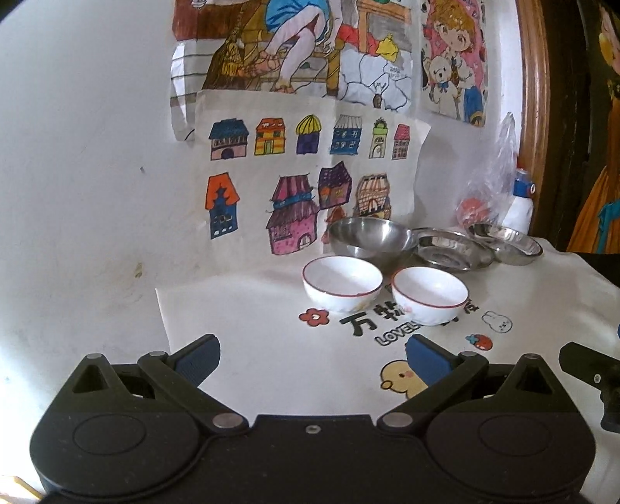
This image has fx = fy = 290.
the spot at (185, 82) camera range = 25.1 cm
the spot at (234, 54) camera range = 26.2 cm
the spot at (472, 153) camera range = 55.2 cm
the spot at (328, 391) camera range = 21.6 cm
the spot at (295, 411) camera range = 19.6 cm
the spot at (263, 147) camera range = 33.3 cm
